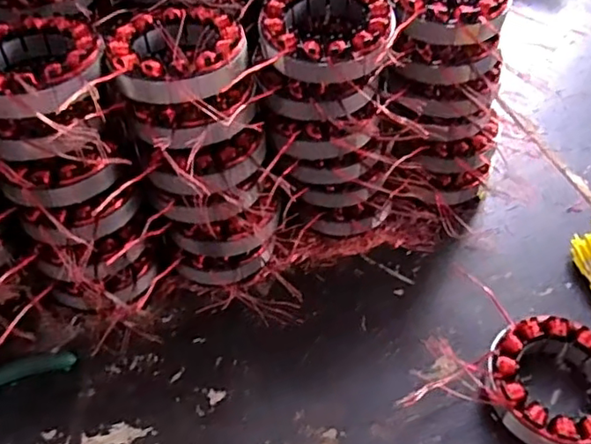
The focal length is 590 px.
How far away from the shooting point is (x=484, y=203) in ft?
1.69

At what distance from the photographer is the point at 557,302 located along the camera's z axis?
0.46 meters

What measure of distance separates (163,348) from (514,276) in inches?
10.83

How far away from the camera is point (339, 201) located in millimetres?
471

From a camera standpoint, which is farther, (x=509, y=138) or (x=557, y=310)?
(x=509, y=138)

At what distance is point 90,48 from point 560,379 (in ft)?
1.25

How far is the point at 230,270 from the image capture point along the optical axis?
0.45m

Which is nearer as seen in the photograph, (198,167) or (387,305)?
(198,167)

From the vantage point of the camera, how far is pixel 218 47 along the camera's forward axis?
1.182 ft

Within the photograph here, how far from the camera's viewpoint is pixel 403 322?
44.8 cm

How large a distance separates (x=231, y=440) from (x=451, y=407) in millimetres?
147

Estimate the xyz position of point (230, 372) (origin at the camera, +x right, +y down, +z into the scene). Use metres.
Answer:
(-0.045, 0.104, 0.423)

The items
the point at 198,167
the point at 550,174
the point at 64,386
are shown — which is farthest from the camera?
the point at 550,174

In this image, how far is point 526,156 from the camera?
0.55m

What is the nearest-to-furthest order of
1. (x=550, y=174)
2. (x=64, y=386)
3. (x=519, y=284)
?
(x=64, y=386) < (x=519, y=284) < (x=550, y=174)

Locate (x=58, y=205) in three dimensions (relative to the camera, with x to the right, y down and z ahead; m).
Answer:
(-0.153, -0.011, 0.384)

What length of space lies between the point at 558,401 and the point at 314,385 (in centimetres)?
16.5

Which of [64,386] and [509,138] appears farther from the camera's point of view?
[509,138]

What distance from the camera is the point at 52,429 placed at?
0.40 metres

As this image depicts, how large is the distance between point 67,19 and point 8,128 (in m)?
0.08

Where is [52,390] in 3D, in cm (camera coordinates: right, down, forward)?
(-16.6, 11.5, 41.6)

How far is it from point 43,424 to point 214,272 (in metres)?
0.15

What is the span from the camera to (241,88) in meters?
0.38
